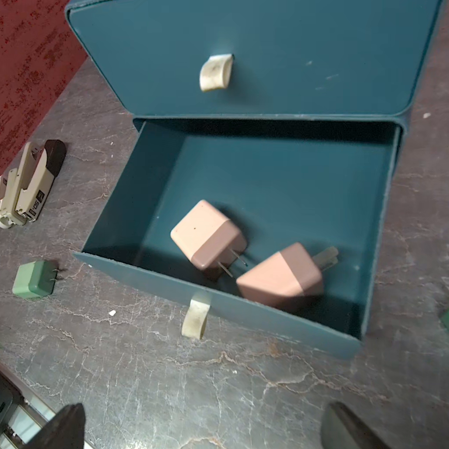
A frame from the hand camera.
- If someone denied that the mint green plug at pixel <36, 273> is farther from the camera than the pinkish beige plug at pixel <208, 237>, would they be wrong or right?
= wrong
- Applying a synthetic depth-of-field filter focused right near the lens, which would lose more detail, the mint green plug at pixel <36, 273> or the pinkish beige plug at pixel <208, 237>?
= the mint green plug
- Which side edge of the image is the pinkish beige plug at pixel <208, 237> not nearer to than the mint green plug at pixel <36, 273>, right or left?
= left
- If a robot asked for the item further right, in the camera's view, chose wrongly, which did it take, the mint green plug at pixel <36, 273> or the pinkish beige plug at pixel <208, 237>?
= the mint green plug
